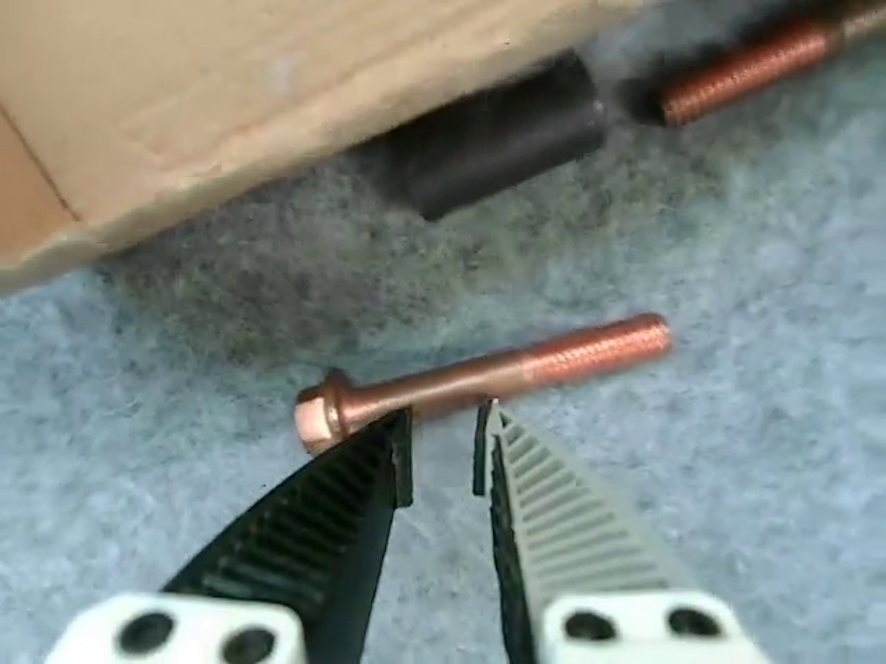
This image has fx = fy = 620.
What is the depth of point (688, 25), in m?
0.110
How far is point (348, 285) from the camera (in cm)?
12.7
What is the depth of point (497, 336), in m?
0.130
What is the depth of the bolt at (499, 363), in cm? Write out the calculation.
True size ≈ 7.7 cm
Endpoints: (295, 419), (664, 319)
Size in pixels = √((664 - 295)² + (419 - 319)²) = 382 px
Distance from the camera = focal length · true size / size in pixels = 620 · 7.7 / 382 = 12.5 cm
